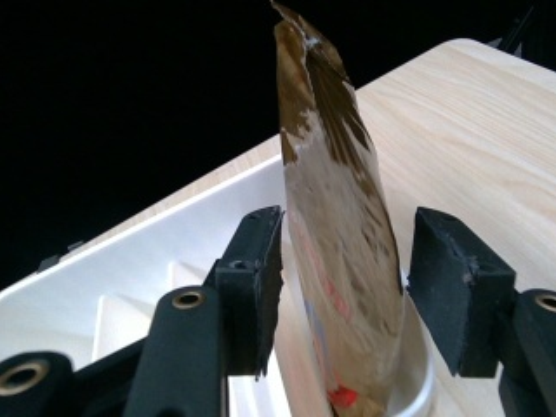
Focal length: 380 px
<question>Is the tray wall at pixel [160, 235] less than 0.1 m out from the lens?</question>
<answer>no</answer>
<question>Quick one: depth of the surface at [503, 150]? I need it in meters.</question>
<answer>0.274 m</answer>
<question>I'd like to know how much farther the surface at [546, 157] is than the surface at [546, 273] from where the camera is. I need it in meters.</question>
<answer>0.050 m</answer>
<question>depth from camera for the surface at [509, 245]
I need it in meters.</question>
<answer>0.224 m</answer>
